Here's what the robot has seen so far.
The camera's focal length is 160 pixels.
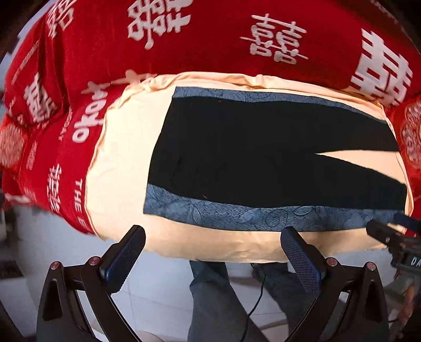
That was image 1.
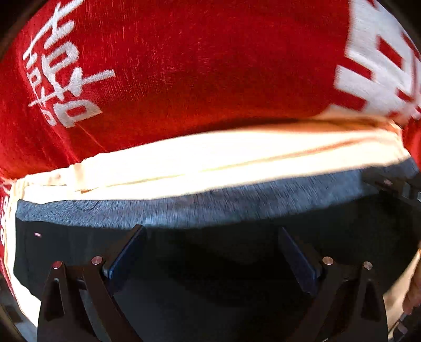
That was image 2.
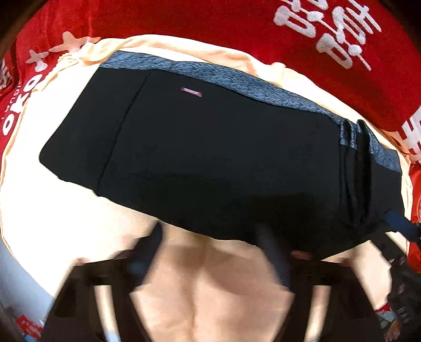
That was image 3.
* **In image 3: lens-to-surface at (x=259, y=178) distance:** 161 mm
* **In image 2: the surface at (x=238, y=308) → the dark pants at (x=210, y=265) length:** 45 mm
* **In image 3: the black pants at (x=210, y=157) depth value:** 160 mm
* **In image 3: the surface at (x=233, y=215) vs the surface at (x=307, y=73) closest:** the surface at (x=233, y=215)
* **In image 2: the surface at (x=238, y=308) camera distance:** 97 mm
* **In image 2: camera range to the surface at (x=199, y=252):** 131 mm
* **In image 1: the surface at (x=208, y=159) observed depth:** 345 mm
